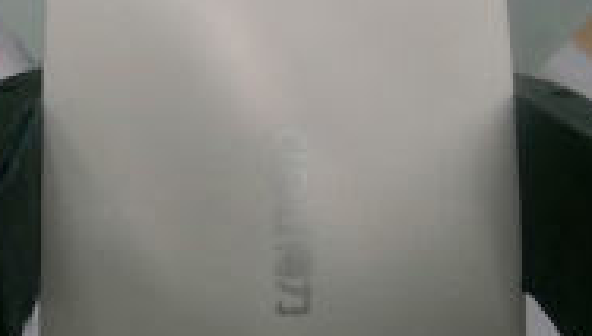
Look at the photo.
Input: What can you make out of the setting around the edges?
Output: Only blurry pale grey and white areas show, with a bit of tan at the upper right, so the setting is unclear.
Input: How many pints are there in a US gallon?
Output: Eight pints
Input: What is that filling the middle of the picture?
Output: A flat, silvery-grey panel with faint lettering
Input: Please compute the straight-line distance between pixel (565, 280) and the point near (277, 112). A rough figure will do.
Output: 40 millimeters.
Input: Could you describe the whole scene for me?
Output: A smooth, silvery-grey surface with faint sideways lettering takes up most of this blurry close-up. Dark gripper-like parts stand on its left and right, and small patches of a pale background show around the edges.
